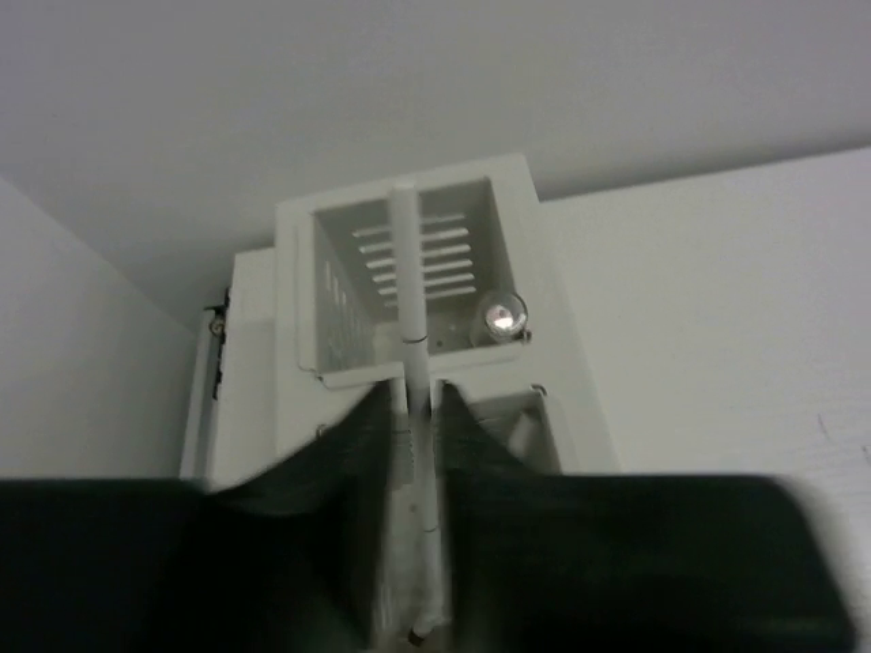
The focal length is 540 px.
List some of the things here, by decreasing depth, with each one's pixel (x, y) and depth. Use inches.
white plastic basket: [346, 263], 9.9 in
clear glass bulb: [500, 317], 7.0 in

